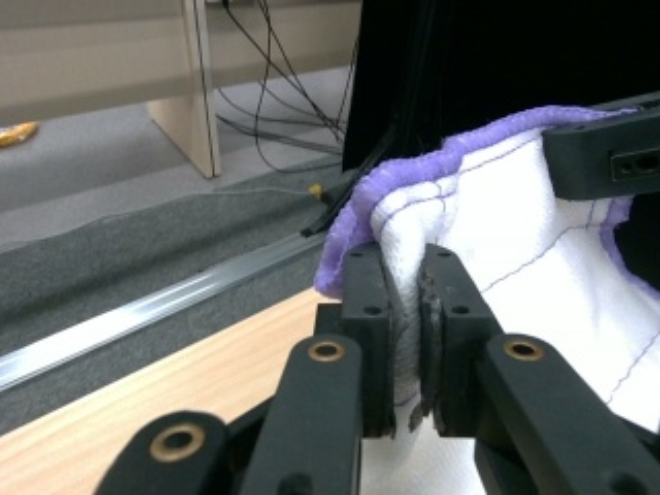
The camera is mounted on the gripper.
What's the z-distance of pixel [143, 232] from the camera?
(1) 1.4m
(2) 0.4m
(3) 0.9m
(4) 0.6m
1

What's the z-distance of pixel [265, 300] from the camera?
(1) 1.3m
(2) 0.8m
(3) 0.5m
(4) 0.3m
1

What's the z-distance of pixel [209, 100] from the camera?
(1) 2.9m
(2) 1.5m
2

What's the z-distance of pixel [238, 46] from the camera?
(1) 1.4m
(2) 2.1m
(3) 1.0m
1

